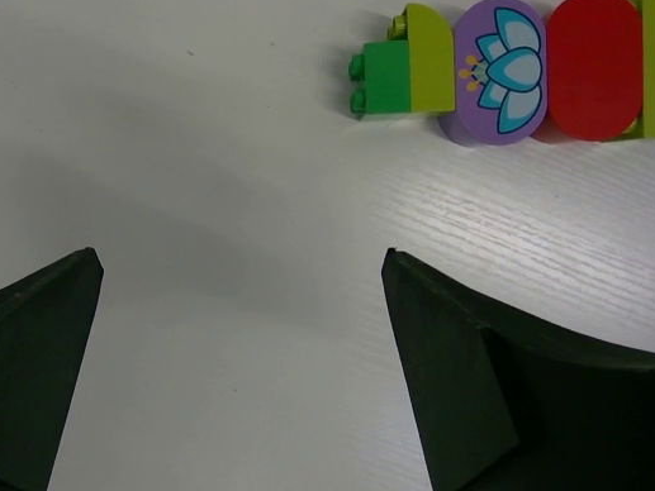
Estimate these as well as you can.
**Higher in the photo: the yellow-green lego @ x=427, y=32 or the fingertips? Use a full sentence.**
In the photo, the yellow-green lego @ x=427, y=32 appears higher than the fingertips.

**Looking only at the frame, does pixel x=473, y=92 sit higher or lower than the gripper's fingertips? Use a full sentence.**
In the frame, pixel x=473, y=92 appears higher than the gripper's fingertips.

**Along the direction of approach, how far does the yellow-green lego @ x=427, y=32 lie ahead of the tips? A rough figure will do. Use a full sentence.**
The forward distance from the fingertips along the tool axis to the yellow-green lego @ x=427, y=32 is 11 centimeters.

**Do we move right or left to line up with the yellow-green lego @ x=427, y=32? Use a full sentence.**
Relative to the gripper, the yellow-green lego @ x=427, y=32 is on the right.

